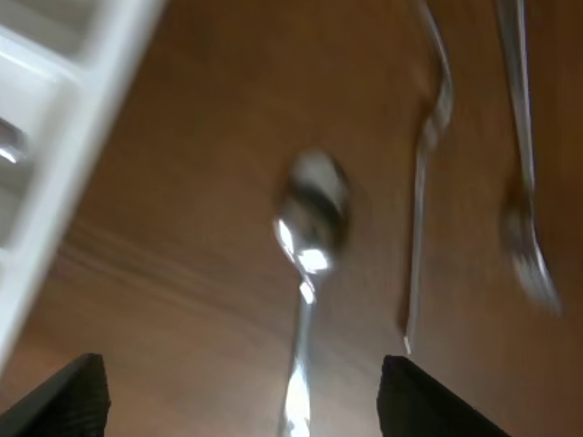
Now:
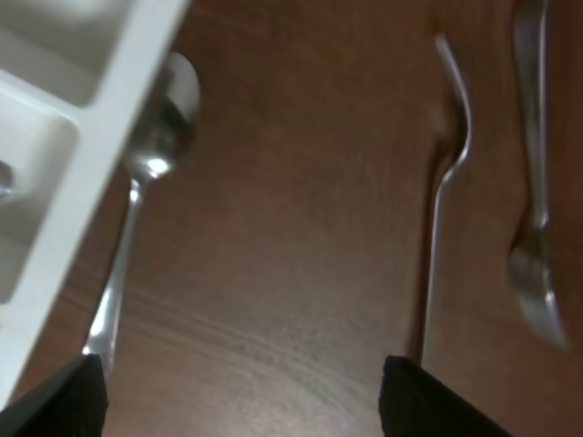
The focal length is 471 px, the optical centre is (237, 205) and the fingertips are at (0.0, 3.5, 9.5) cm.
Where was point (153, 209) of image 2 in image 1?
[146, 167]
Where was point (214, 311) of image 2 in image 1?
[205, 268]
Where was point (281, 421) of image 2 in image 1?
[274, 384]
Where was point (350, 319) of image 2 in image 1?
[338, 279]
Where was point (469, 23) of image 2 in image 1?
out of view
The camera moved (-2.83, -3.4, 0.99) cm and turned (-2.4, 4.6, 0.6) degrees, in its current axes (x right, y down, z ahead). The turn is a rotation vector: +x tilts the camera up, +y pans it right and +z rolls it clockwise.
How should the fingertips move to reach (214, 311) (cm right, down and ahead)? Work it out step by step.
Match in image 1: (205, 268)
Lens distortion: small
With the camera's turn undone = (205, 268) rotated by (2.4, -4.6, -0.6) degrees = (168, 249)
Disparity in y = 249 - 311 = -62 px
Pixels from centre = 249 - 205 = 44 px
Depth = (focal length * move down - pixels from centre * move ahead) / disparity = (471 * (-3.4) - 44 * 0.99) / (-62) = (-1601.4 - 43.56) / (-62) = -1644.96 / (-62) = 26.5 cm
Right of the camera = (x - centre x) * depth / focal length = (214 - 237) * 26.5 / 471 = -1.3 cm
Down from the camera = (y - centre y) * depth / focal length = (311 - 205) * 26.5 / 471 = 6.0 cm
From the fingertips = (right, down, depth) - fingertips = (-1.3, 6.0, 26.5) - (0.0, 3.5, 9.5) = (-1.3, 2.5, 17.0) cm
Is that point where the fingertips would close? no
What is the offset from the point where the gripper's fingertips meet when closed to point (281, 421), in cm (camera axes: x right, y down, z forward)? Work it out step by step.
Match in image 1: (274, 384)
Lens distortion: small
With the camera's turn undone = (274, 384) rotated by (2.4, -4.6, -0.6) degrees = (238, 361)
Disparity in y = 361 - 421 = -60 px
Pixels from centre = 361 - 205 = 156 px
Depth = (focal length * move down - pixels from centre * move ahead) / disparity = (471 * (-3.4) - 156 * 0.99) / (-60) = (-1601.4 - 154.44) / (-60) = -1755.84 / (-60) = 29.3 cm
Right of the camera = (x - centre x) * depth / focal length = (281 - 237) * 29.3 / 471 = 2.7 cm
Down from the camera = (y - centre y) * depth / focal length = (421 - 205) * 29.3 / 471 = 13.4 cm
From the fingertips = (right, down, depth) - fingertips = (2.7, 13.4, 29.3) - (0.0, 3.5, 9.5) = (2.7, 9.9, 19.8) cm
Is that point where the fingertips would close? no
